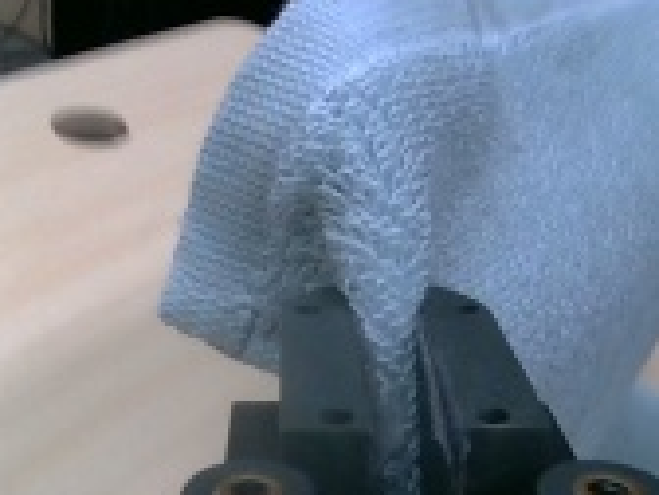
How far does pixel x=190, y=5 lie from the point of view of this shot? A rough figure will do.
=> Around 147 centimeters.
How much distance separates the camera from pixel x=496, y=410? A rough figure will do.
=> Roughly 8 centimeters.
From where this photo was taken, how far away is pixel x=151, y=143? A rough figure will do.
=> The depth is 56 centimeters.
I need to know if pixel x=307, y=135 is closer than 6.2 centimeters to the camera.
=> no
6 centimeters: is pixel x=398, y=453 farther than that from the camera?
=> yes
